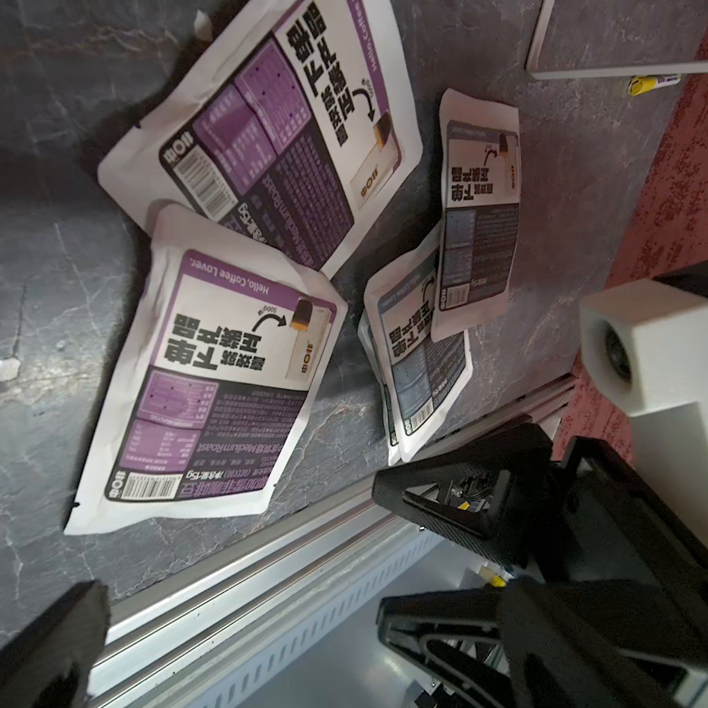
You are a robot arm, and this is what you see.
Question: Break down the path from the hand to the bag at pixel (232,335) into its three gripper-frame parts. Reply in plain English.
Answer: Should be 2.7 cm to the left, 2.7 cm up and 8.2 cm forward.

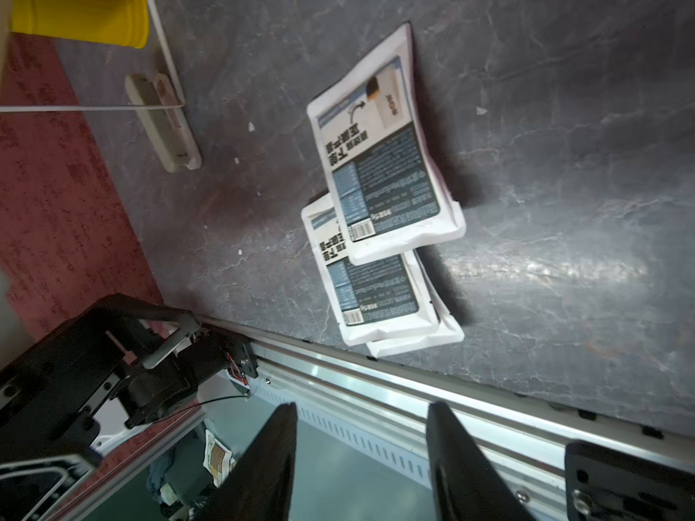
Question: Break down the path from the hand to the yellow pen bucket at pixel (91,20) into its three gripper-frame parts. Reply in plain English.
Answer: Should be 27.8 cm to the left, 15.6 cm up and 30.5 cm forward.

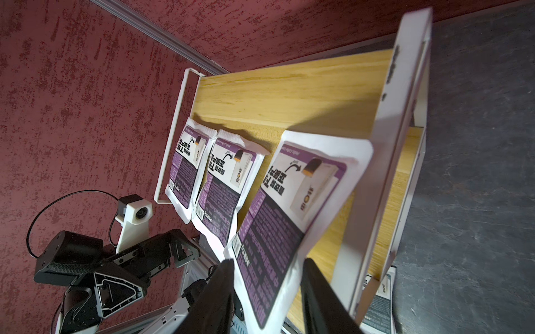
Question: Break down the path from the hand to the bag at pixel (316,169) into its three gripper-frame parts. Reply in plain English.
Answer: Should be 2.9 cm to the right, 3.8 cm up and 3.0 cm forward.

